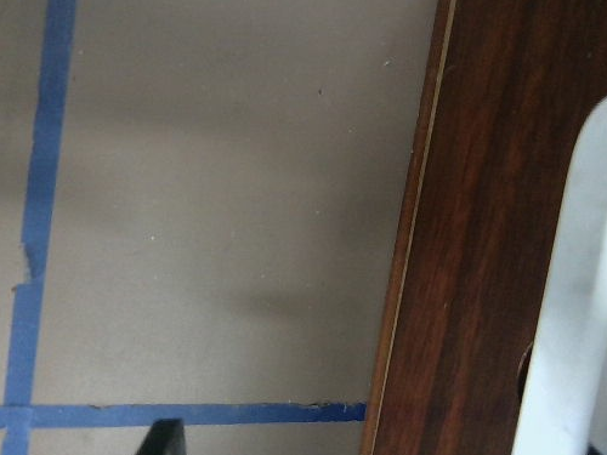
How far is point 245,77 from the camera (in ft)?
0.794

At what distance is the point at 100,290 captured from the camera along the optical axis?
0.234 meters

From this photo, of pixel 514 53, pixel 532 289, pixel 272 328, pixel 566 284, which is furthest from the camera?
pixel 272 328

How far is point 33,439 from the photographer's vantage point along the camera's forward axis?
0.765ft

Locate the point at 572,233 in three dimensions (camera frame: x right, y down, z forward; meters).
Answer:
(0.050, 0.001, 0.104)

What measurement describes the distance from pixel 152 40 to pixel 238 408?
0.167 metres

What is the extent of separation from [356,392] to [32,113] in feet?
0.641

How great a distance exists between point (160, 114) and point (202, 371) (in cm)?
11.5

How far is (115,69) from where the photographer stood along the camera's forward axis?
0.223 metres

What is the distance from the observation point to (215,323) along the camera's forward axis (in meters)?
0.254

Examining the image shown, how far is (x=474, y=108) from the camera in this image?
23.5cm

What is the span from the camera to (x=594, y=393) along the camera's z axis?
9.9cm

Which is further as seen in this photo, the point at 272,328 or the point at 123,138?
the point at 272,328

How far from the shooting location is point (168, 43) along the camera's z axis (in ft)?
0.750

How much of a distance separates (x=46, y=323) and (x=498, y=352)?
6.95 inches

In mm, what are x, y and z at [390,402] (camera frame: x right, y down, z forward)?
(41, 83, 268)

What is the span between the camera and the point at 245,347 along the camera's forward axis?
0.261 m

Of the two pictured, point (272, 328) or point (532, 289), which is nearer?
point (532, 289)

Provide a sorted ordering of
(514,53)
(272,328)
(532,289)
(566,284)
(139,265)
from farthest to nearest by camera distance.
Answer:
1. (272,328)
2. (139,265)
3. (514,53)
4. (532,289)
5. (566,284)

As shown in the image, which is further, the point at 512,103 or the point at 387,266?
the point at 387,266

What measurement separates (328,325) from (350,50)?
0.131m

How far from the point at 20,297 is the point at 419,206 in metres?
0.175

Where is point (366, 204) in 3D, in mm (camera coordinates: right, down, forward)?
(30, -11, 272)
